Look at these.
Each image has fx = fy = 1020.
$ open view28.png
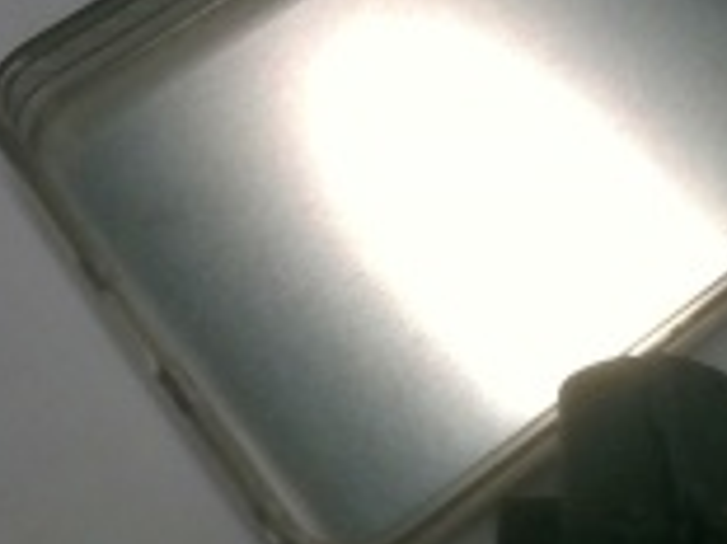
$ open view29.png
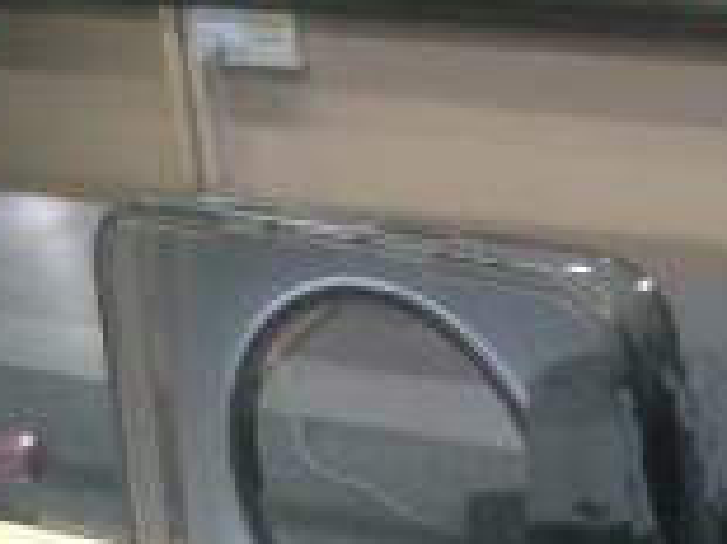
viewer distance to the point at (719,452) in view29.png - 8.2 centimeters
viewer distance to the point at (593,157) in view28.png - 12.9 centimeters
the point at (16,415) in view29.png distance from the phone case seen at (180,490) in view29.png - 185.1 centimeters
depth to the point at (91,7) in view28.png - 15.0 centimeters
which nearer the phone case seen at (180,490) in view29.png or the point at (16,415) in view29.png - the phone case seen at (180,490) in view29.png
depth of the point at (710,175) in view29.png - 144.4 centimeters
